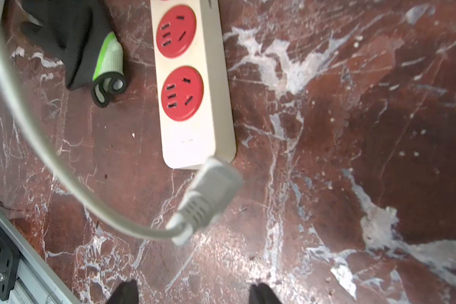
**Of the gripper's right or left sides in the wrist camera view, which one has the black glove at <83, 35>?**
left

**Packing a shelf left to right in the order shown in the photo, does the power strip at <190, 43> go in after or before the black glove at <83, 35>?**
after

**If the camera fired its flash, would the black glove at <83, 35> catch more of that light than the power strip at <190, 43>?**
no

